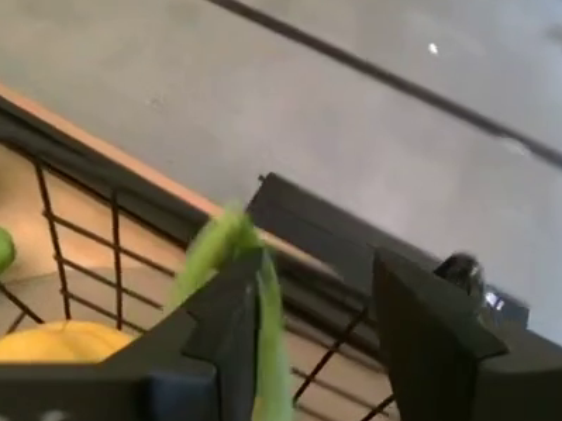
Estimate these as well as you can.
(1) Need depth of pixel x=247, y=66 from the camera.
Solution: approx. 1.48 m
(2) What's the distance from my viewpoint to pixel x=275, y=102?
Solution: approx. 1.42 m
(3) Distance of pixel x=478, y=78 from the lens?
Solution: approx. 1.75 m
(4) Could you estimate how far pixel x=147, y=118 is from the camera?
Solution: approx. 1.29 m
